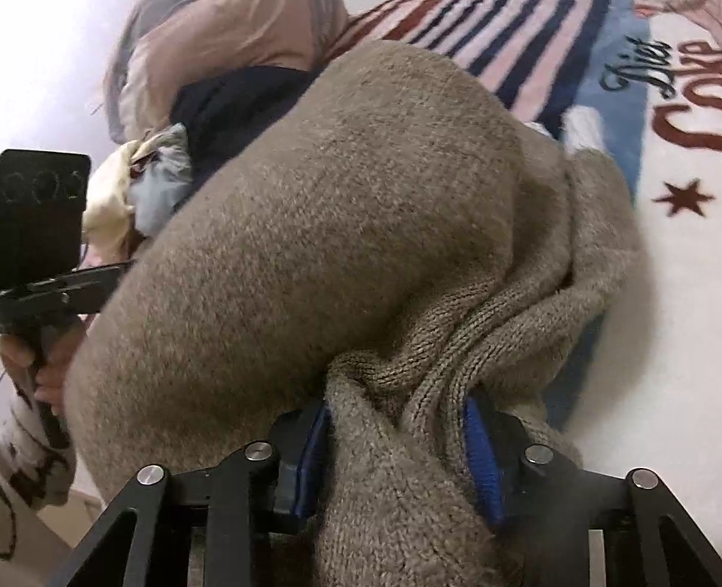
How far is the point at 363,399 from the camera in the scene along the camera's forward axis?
0.10 meters

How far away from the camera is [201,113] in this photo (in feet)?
1.72

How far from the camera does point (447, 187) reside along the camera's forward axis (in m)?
0.10

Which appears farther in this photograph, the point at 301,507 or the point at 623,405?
the point at 623,405

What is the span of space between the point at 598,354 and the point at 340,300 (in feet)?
0.41

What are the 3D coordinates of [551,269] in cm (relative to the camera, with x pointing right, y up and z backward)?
(6.5, 0.8, -11.4)

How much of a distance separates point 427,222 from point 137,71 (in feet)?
2.60

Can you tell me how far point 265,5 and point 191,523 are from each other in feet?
2.56

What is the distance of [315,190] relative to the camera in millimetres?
96

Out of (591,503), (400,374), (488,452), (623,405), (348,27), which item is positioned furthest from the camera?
(348,27)

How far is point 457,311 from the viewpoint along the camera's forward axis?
0.347 ft

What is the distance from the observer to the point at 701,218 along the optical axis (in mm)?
137

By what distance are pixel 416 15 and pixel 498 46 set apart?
42.2 centimetres

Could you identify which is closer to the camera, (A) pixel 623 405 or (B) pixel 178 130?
(A) pixel 623 405

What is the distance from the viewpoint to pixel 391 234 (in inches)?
3.80

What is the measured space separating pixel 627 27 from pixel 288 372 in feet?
1.70

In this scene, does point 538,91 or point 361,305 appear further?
point 538,91

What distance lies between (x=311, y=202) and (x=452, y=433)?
72 mm

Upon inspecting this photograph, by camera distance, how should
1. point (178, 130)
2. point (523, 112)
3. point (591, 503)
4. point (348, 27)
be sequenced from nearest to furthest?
point (591, 503) < point (523, 112) < point (178, 130) < point (348, 27)

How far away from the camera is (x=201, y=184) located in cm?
50.0

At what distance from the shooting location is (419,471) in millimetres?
77

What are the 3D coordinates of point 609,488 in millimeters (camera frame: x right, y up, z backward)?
(51, -42, -57)

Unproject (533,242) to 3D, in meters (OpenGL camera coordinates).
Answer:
(0.061, 0.018, -0.120)
